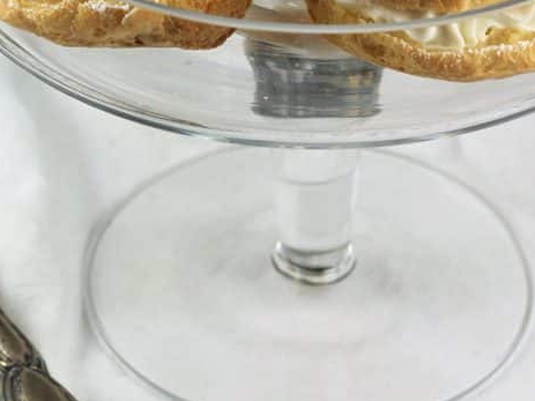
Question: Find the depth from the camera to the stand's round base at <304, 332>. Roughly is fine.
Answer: 609 millimeters

